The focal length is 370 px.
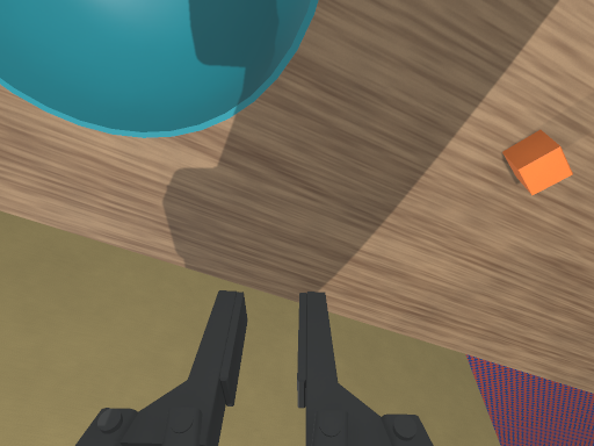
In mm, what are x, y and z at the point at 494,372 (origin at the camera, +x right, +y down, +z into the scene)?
(1104, 832, 2080)

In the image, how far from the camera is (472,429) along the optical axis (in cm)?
70.2

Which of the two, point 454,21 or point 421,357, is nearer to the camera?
point 454,21

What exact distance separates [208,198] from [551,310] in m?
0.340

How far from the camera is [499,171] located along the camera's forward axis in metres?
0.266

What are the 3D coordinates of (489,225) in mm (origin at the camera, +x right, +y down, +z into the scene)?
(153, 2, 297)

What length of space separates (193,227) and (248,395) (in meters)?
0.370

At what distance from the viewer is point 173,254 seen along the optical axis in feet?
1.050

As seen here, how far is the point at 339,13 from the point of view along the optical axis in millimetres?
206

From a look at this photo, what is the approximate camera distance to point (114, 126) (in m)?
0.183

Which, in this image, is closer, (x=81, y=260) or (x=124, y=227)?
(x=124, y=227)

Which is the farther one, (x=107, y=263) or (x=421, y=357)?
(x=421, y=357)

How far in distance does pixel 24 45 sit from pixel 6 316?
0.465 meters

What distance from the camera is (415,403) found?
0.689 meters

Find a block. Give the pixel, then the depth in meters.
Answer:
(537, 162), 0.232 meters

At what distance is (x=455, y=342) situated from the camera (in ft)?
1.292

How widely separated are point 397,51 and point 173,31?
0.127 m

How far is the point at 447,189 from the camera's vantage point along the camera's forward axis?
0.276m
